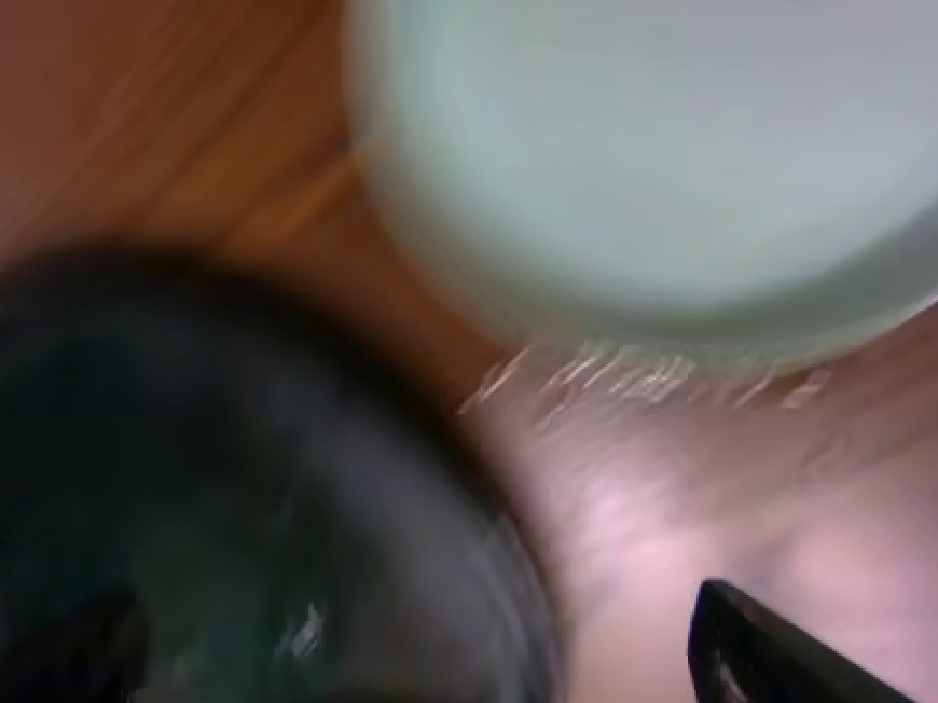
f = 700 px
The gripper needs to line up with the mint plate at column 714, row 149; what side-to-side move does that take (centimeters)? 9.2 cm right
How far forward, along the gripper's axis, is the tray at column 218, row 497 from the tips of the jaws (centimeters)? 19.2 cm
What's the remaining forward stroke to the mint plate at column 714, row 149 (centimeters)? 14.9 cm
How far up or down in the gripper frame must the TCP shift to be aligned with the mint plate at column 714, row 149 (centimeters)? 4.9 cm up
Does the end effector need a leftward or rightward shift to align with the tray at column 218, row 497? left
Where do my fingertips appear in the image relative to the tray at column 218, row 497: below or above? below
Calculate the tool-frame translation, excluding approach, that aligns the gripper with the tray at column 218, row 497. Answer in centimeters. 8.5 cm left; 10.4 cm down
